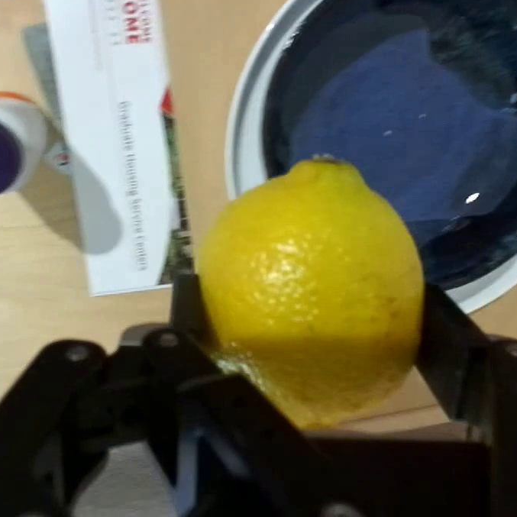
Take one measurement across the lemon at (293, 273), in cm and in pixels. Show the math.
Physical size ≈ 6.9 cm
Edges: (230, 203), (396, 387)
Apparent size = sqrt((396 - 230)^2 + (387 - 203)^2) = 248 px
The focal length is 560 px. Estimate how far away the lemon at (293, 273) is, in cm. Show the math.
Distance = focal length * physical size / apparent size = 560 * 6.9 / 248 = 15.6 cm
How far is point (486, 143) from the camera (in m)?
0.364
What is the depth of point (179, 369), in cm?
11.2
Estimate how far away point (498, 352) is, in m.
0.125
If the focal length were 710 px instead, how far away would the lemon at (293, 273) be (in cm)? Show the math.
Distance = focal length * physical size / apparent size = 710 * 6.9 / 248 = 19.8 cm
